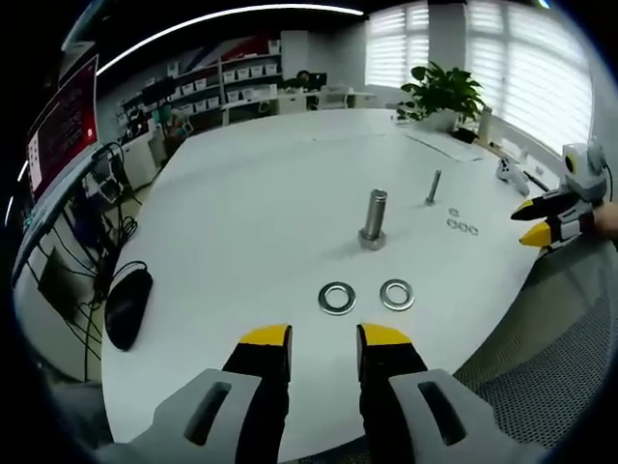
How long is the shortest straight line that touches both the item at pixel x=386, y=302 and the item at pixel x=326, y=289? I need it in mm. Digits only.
24
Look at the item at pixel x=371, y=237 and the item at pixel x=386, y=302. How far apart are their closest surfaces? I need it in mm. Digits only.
42
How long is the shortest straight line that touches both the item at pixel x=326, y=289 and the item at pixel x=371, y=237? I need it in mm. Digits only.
53
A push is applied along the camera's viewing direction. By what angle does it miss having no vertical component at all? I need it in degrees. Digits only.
42
